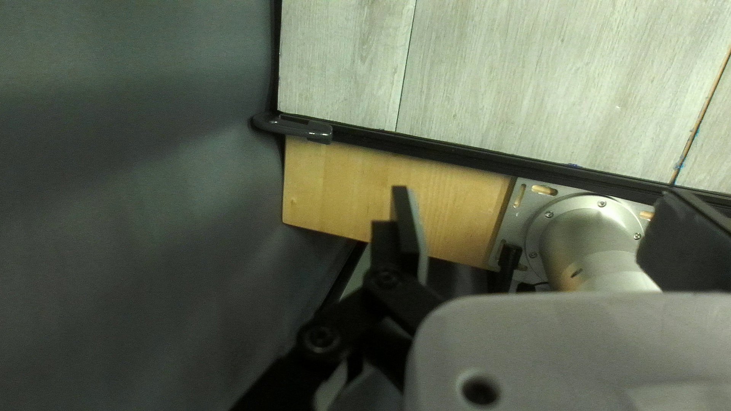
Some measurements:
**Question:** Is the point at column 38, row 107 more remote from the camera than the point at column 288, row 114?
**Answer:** no

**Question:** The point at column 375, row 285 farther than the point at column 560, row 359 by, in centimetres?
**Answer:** The gap is 3.4 centimeters.

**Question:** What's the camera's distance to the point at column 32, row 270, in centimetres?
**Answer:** Its depth is about 28.6 centimeters.

